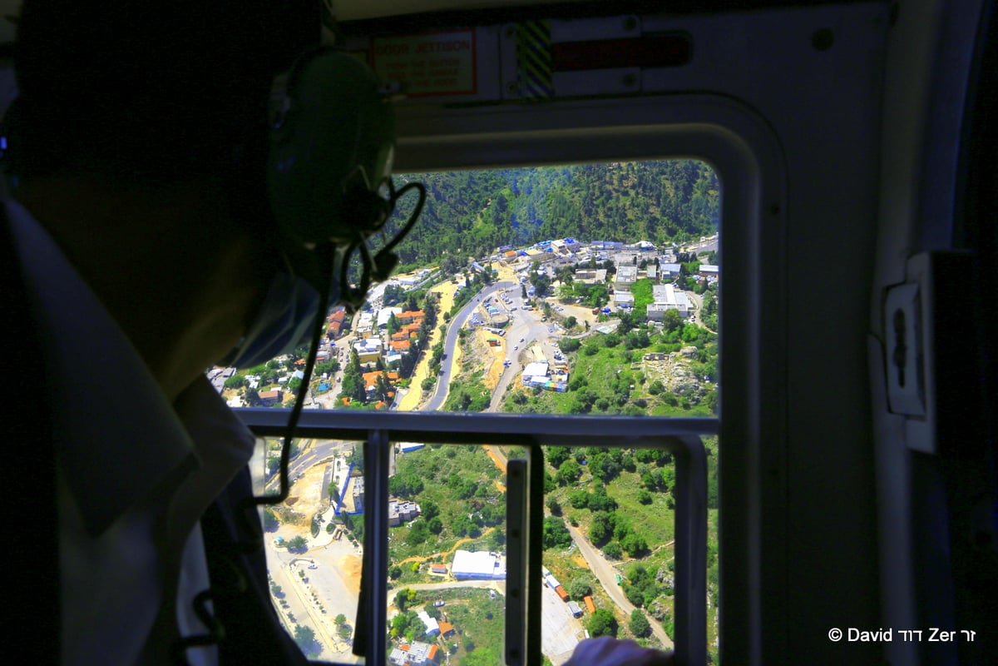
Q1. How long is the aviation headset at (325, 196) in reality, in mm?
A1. around 216 mm

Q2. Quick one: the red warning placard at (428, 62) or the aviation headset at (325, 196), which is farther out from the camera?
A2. the red warning placard

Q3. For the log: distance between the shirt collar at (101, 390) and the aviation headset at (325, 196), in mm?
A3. around 195 mm

